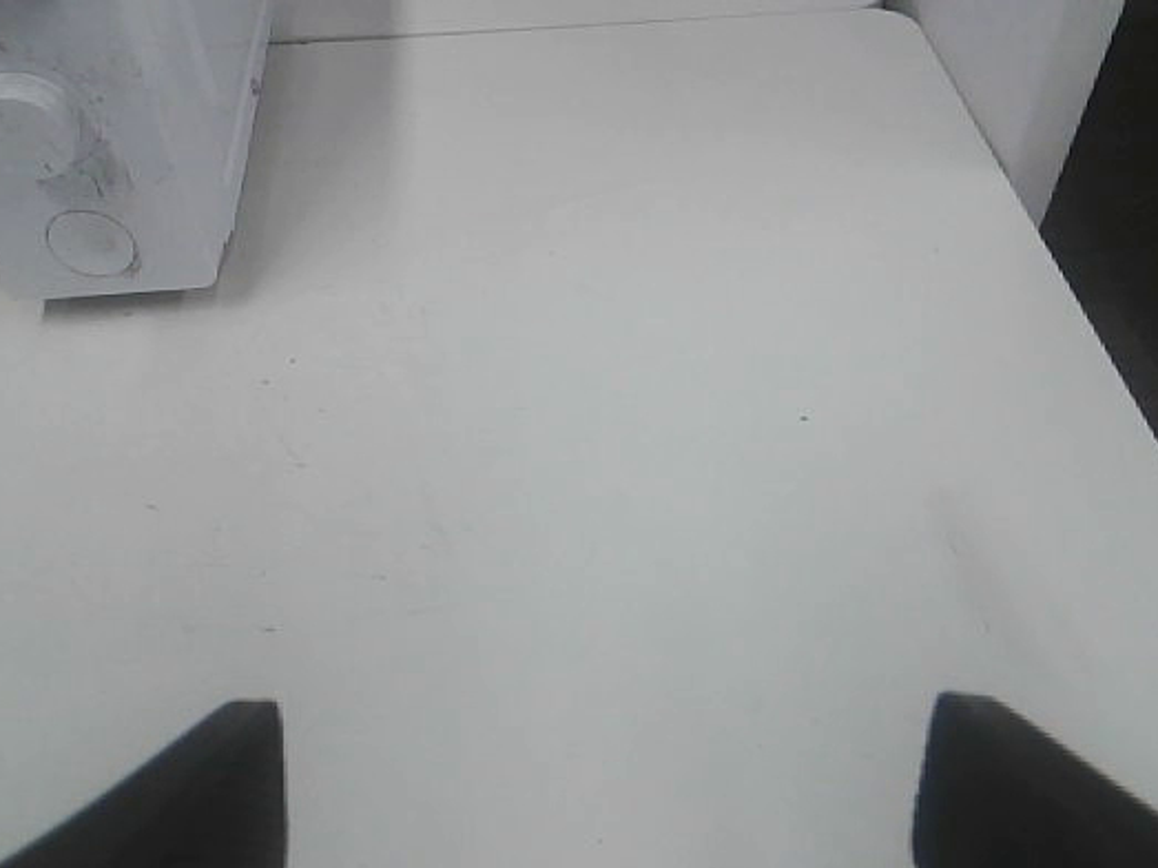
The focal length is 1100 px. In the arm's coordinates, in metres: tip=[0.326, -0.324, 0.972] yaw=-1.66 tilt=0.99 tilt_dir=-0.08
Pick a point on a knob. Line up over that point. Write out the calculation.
Knob: at (29, 131)
Where the gripper would land: below the image
Gap right in the image ≈ -0.210 m
Gap up in the image ≈ 0.311 m
Image right, in the arm's axes = (cos(yaw), sin(yaw)) = (cos(-1.66), sin(-1.66)) = (-0.089, -0.996)
Image up, in the arm's axes = (-sin(yaw), cos(yaw)) = (0.996, -0.089)
Move = gap right × image right + gap up × image up = -0.210 × (-0.089, -0.996) + 0.311 × (0.996, -0.089) = (0.328, 0.181) m
New position = tip + move = (0.326, -0.324) + (0.328, 0.181) = (0.654, -0.143) m
Length of the move = √(0.328² + 0.181²) = 0.375 m
Lined up before the move (within 0.02 m)? 0.375 ≥ 0.02, so no
